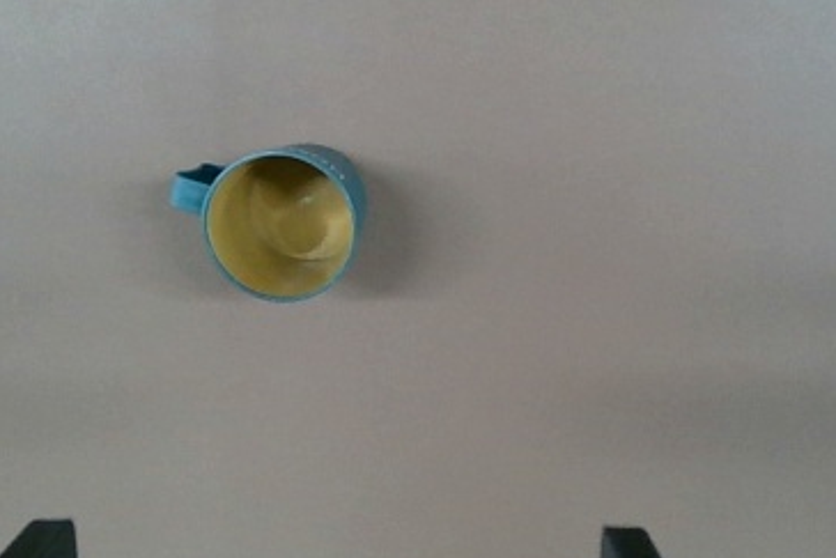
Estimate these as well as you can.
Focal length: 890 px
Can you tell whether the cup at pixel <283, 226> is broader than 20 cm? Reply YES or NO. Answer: NO
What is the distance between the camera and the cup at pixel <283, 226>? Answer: The cup at pixel <283, 226> sits about 55.8 cm away.
